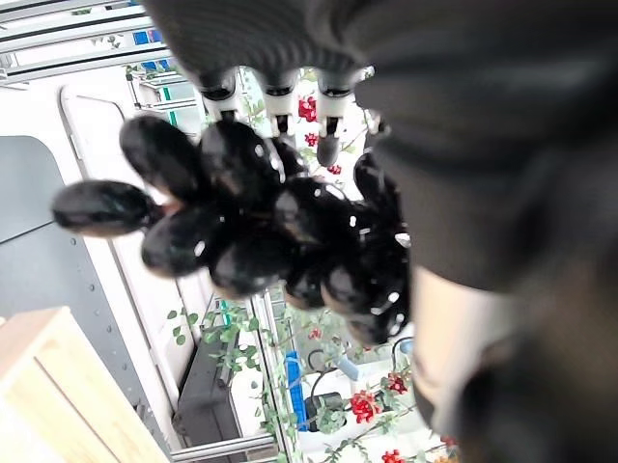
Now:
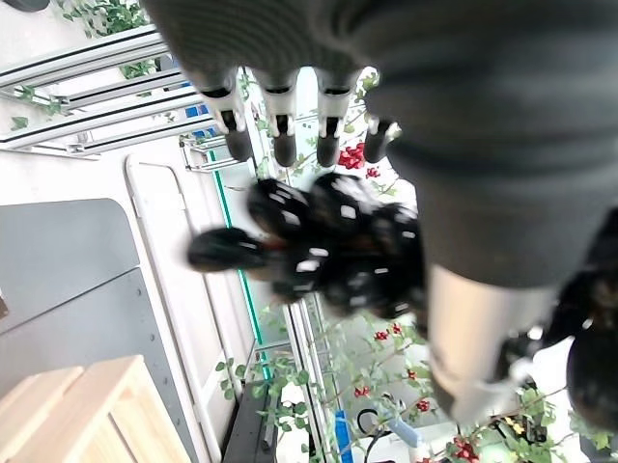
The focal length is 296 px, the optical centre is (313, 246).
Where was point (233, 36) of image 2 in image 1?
on the gripper
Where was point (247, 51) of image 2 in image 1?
on the gripper
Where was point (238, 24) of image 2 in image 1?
on the gripper
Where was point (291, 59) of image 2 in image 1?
on the gripper
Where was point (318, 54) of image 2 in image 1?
on the gripper
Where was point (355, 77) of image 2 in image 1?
on the gripper
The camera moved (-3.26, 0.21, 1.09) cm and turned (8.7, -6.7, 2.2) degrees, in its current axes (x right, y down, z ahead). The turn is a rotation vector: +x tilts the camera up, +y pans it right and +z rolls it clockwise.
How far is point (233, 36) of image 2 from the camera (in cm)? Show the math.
Match in image 1: it moves with the camera, so can't triangulate
Estimated depth ~ 7.0 cm
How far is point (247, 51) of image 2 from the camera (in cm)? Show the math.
Match in image 1: it moves with the camera, so can't triangulate
Estimated depth ~ 7.4 cm
